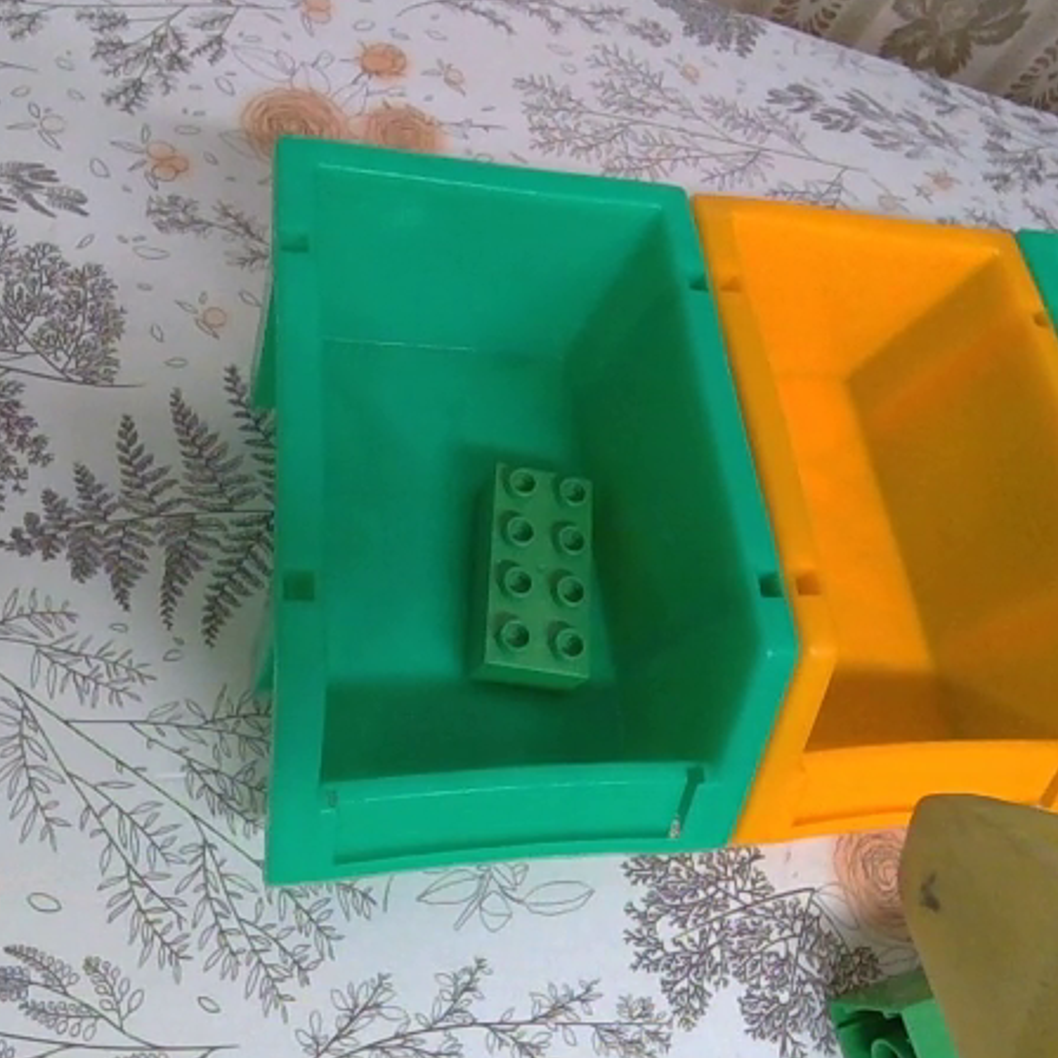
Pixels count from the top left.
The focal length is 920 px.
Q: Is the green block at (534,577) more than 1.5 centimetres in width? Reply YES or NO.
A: YES
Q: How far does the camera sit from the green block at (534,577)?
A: 26.7 centimetres
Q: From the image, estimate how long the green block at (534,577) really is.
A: 6.5 centimetres
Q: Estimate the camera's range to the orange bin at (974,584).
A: 30.4 centimetres
